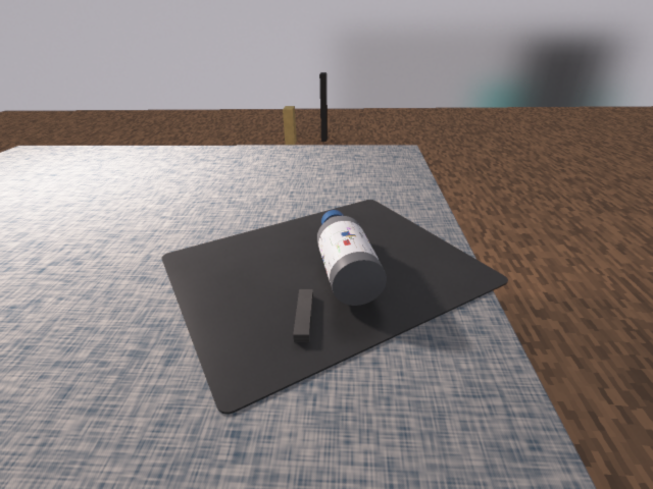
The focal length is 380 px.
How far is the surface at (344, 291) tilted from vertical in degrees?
0
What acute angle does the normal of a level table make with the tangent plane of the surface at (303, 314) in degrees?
90
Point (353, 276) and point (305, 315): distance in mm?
58
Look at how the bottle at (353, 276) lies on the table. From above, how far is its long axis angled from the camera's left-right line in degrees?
80
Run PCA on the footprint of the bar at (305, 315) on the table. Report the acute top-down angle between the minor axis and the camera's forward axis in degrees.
89
